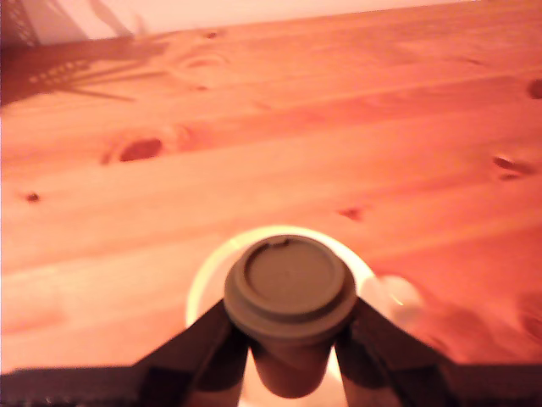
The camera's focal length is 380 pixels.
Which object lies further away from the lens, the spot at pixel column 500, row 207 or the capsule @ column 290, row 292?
My answer is the spot at pixel column 500, row 207.
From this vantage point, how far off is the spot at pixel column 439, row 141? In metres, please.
Its depth is about 0.349 metres.
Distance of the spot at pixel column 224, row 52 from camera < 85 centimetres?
Yes.
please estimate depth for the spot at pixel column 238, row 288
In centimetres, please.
Somewhere near 9.5 centimetres.
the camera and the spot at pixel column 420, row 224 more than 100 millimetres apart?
Yes.
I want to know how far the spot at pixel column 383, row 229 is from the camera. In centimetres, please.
The depth is 28.5 centimetres.
